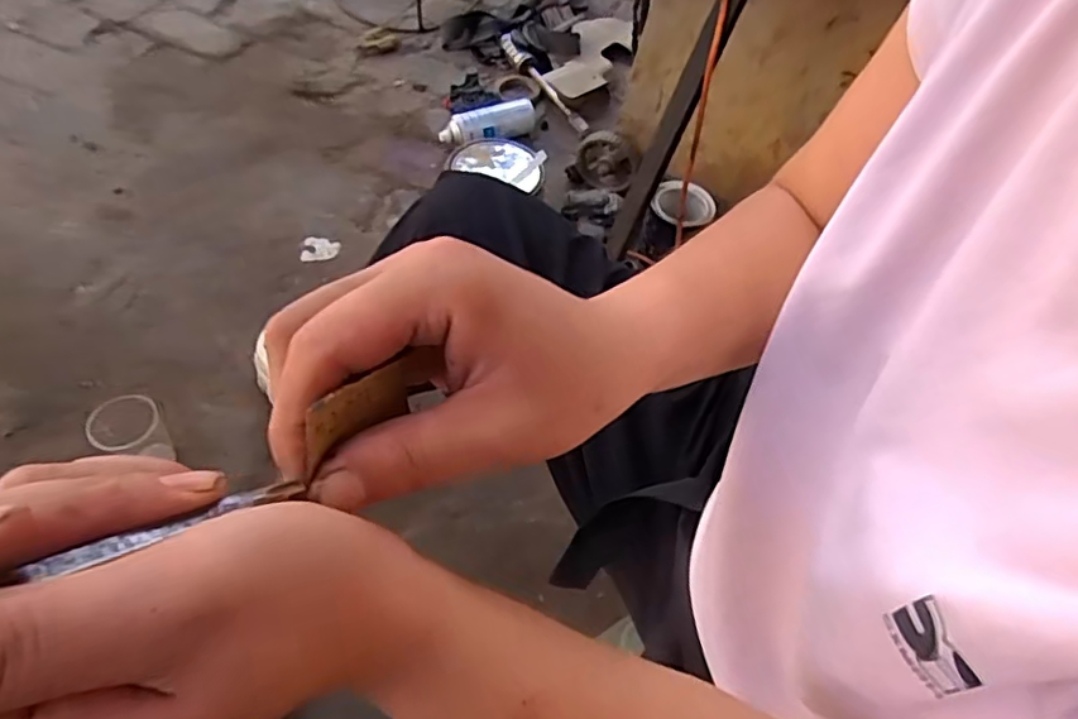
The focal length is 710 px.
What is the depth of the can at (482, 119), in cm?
139.3
